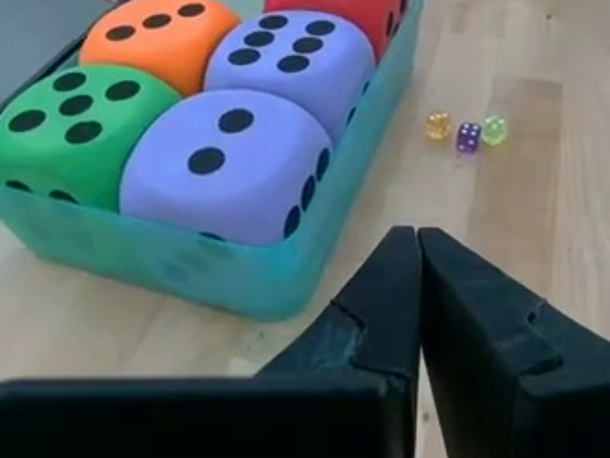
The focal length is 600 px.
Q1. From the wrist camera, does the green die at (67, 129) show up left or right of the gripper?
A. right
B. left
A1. B

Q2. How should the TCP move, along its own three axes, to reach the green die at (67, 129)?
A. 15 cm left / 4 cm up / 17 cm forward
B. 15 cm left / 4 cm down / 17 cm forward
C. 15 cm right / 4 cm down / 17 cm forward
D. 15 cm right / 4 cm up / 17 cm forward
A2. B

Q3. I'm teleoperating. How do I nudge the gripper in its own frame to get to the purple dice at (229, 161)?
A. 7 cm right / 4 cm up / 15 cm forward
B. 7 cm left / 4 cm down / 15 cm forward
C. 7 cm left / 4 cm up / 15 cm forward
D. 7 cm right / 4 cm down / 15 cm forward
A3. B

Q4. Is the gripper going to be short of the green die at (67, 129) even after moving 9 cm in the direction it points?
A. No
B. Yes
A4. B

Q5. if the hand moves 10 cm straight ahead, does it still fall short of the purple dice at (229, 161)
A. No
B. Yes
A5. B

